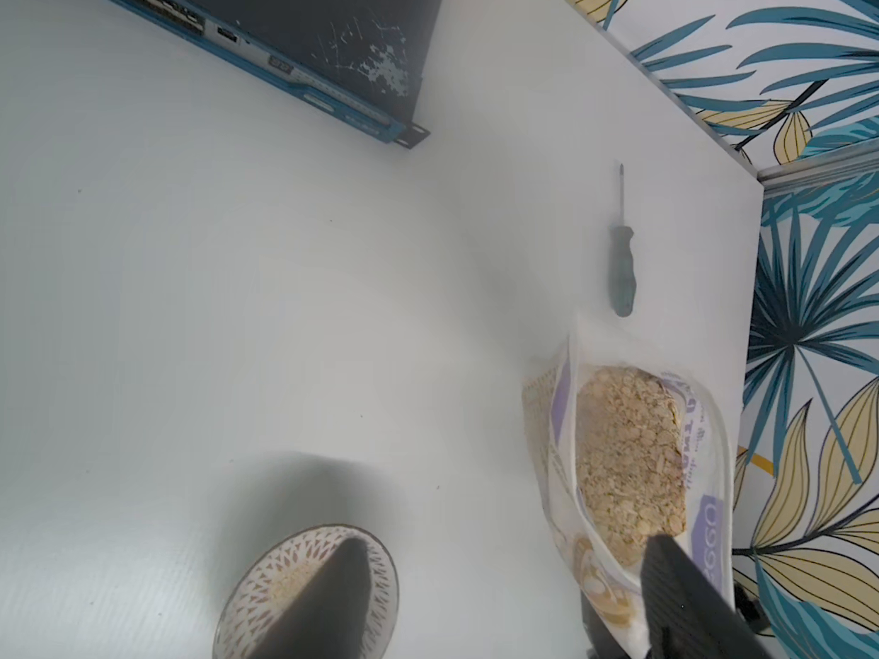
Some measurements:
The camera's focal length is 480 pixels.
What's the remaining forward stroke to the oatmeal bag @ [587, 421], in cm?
Close to 8.8 cm.
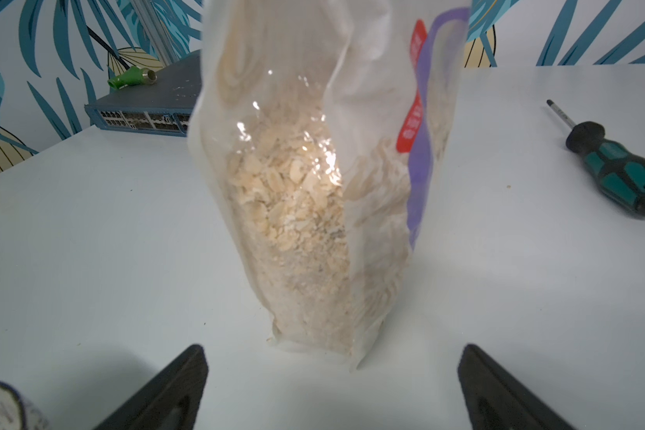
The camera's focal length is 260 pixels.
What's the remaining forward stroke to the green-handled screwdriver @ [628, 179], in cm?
Close to 11.3 cm.
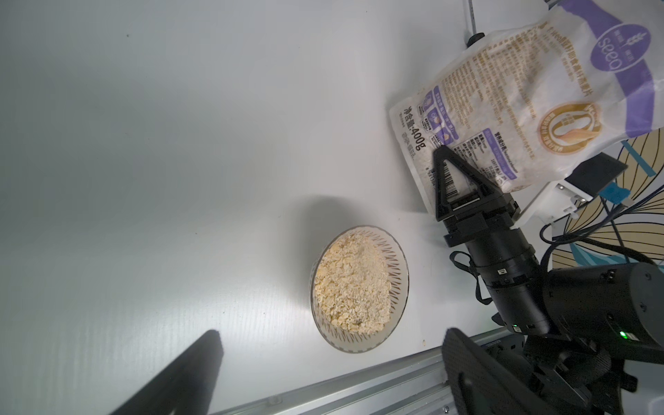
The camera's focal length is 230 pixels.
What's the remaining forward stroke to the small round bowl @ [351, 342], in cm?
Close to 8.4 cm.
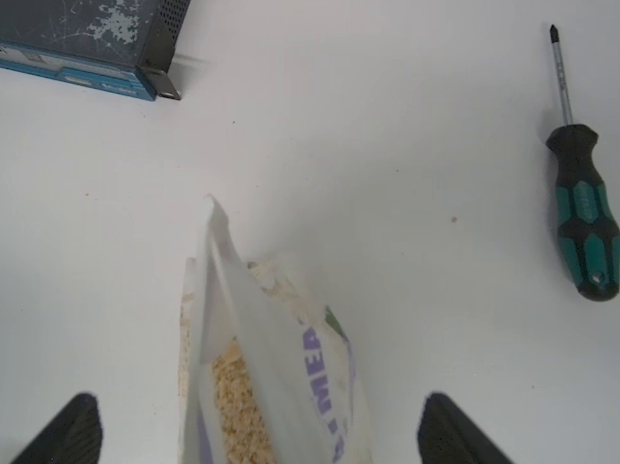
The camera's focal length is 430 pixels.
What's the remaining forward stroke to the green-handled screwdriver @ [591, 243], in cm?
Close to 14.5 cm.
